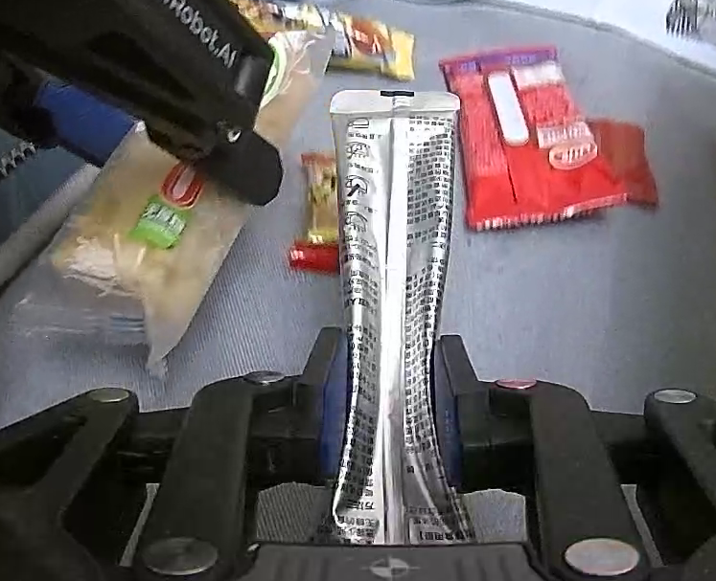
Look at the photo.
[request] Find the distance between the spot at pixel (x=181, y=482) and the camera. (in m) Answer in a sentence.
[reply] In camera coordinates, the spot at pixel (x=181, y=482) has a depth of 0.074 meters.
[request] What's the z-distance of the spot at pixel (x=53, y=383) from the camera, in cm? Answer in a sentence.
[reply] Measured from the camera, the spot at pixel (x=53, y=383) is 23.7 centimeters away.
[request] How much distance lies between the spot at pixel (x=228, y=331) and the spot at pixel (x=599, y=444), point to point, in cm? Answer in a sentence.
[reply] In the real scene, the spot at pixel (x=228, y=331) and the spot at pixel (x=599, y=444) are separated by 19.0 centimeters, point to point.
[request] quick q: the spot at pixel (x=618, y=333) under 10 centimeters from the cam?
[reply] no
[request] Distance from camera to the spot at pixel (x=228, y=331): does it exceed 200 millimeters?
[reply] yes
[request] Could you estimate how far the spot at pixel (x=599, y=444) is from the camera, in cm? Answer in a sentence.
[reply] The spot at pixel (x=599, y=444) sits 8.0 centimeters from the camera.
